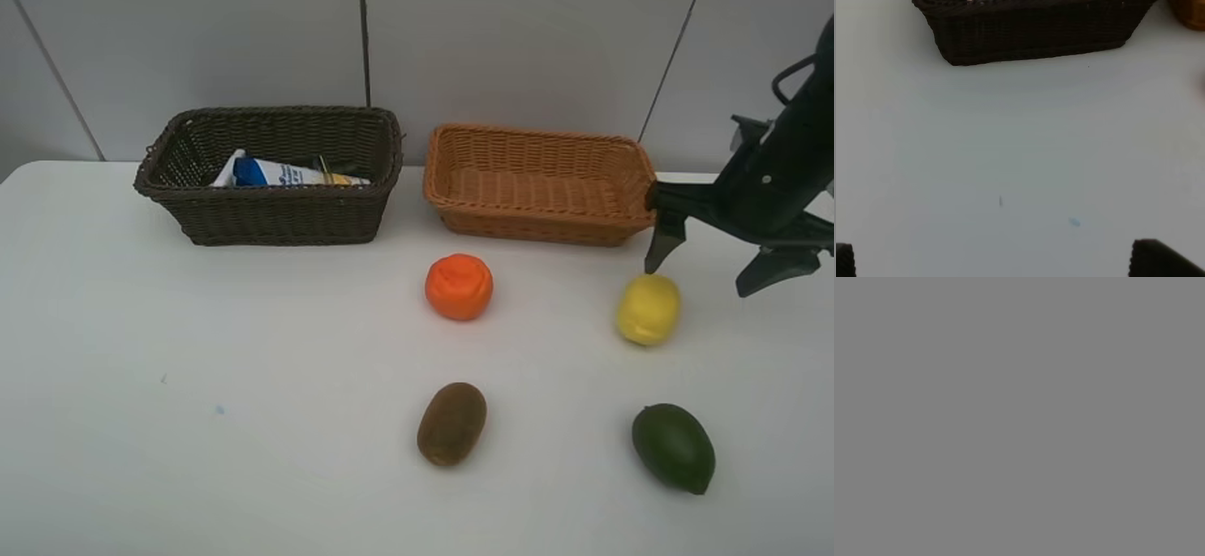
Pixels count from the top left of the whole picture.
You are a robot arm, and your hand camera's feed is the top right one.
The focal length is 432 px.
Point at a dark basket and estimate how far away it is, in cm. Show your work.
Position in the image: (1033, 29)
Opposite edges: (926, 20), (1141, 20)
Span in pixels = 1141 − 926 = 215 px
True span ≈ 25.6 cm
Depth = focal length × true span / span in pixels = 432 × 25.6 / 215 = 51.4 cm
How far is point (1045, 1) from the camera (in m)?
0.470
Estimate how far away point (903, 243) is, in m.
0.406
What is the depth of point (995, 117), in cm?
49.9
